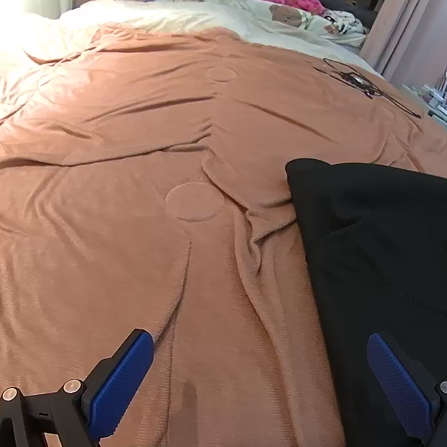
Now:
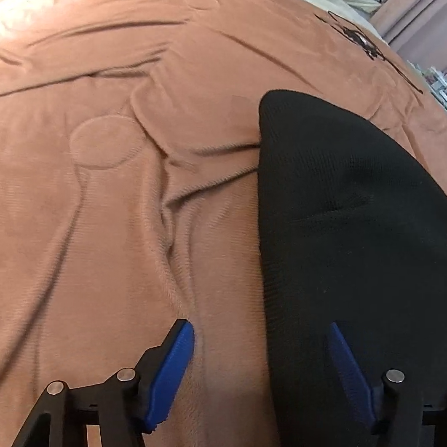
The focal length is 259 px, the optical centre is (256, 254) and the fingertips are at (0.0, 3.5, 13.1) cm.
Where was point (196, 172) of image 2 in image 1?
[267, 219]
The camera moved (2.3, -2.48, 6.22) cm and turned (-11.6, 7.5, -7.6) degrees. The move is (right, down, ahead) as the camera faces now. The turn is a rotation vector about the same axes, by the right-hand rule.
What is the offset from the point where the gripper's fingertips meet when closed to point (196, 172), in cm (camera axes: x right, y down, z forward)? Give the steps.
In image 1: (267, 219)
Lens distortion: too large to triangulate
Depth ≈ 14.3 cm
Right of the camera ≈ -3.5 cm
Down from the camera ≈ -4.7 cm
Offset = (right, down, depth) - fingertips = (-3.5, -4.7, 14.3) - (0.0, 3.5, 13.1) = (-3.5, -8.2, 1.2) cm
Would closing now pinch that exact spot? no
